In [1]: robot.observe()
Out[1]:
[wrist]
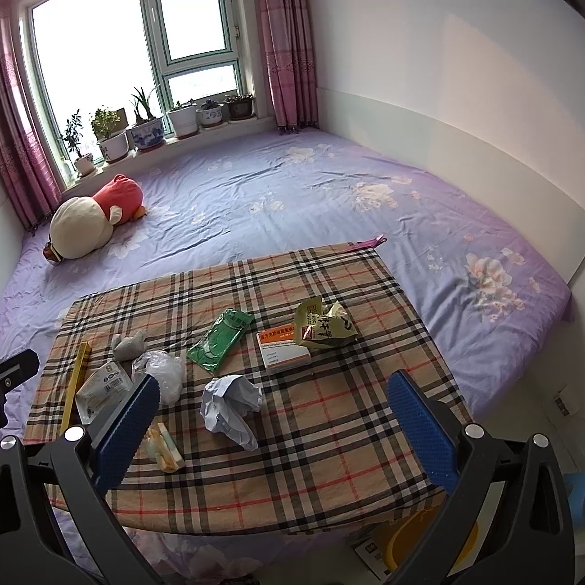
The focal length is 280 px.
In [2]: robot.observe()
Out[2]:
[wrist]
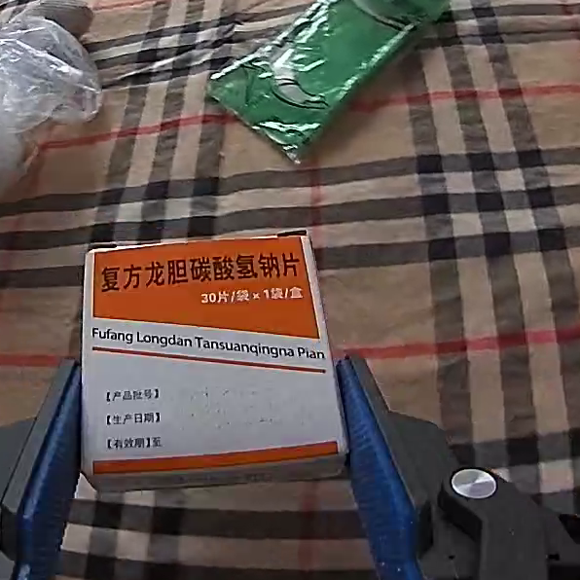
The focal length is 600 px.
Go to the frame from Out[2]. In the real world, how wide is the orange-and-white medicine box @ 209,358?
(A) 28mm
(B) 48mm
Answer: B
